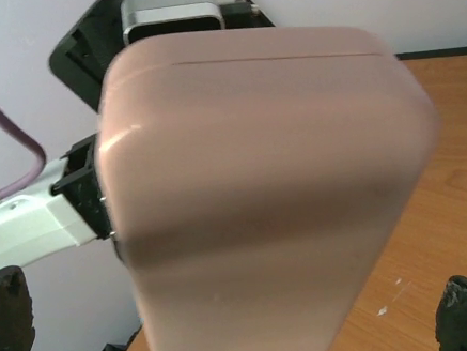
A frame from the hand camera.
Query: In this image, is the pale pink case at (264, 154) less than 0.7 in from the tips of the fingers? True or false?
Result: False.
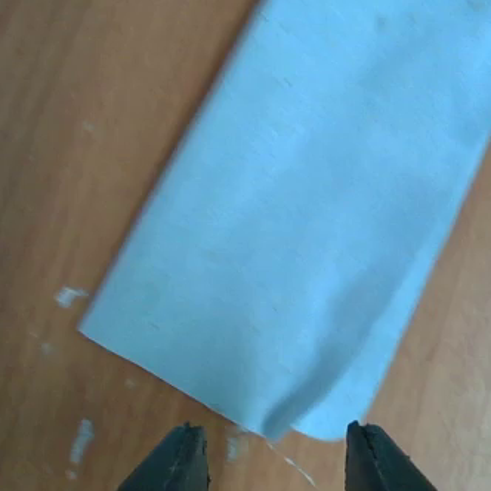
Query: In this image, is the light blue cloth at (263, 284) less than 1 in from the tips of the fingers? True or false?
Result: False.
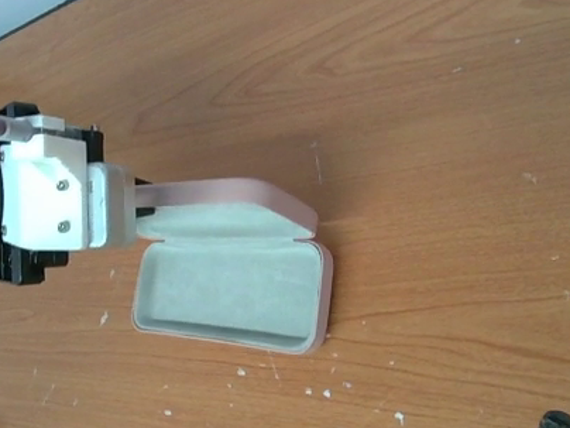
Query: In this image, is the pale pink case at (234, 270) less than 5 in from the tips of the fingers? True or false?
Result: False.
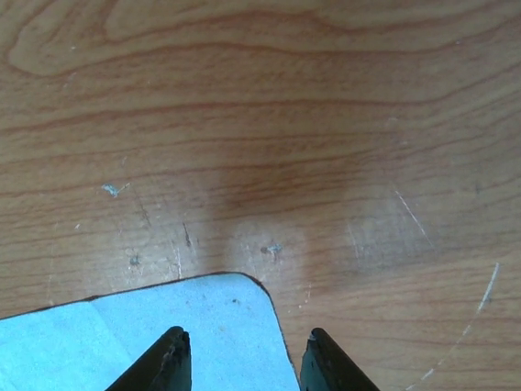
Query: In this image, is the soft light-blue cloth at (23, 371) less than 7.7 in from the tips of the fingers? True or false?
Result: True.
